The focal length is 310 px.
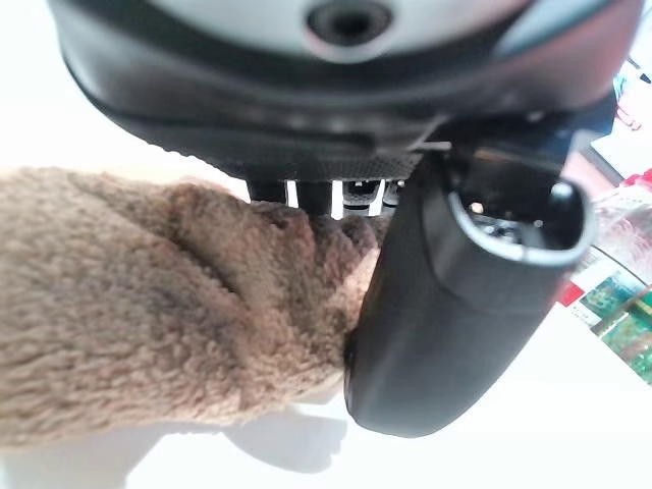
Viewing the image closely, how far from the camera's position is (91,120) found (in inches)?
7.17

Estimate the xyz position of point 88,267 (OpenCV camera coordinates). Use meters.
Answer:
(-0.054, 0.002, 0.067)

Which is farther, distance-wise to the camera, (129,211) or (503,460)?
(503,460)

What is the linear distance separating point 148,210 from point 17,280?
0.03 meters

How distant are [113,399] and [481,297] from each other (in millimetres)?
77

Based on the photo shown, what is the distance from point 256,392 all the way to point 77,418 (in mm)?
36

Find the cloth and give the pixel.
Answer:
[153, 306]

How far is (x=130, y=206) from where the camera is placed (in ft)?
0.25

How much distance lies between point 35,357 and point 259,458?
0.07m

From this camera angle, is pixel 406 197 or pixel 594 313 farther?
pixel 594 313

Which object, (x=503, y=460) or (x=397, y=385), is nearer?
(x=397, y=385)

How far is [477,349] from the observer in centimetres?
6.4

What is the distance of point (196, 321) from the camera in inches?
2.95

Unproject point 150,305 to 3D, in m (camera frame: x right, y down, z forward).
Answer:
(-0.043, 0.010, 0.071)

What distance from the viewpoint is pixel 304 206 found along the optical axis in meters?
0.10

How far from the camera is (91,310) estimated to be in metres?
0.07

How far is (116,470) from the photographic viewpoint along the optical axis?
0.08m

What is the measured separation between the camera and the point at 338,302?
0.08 meters
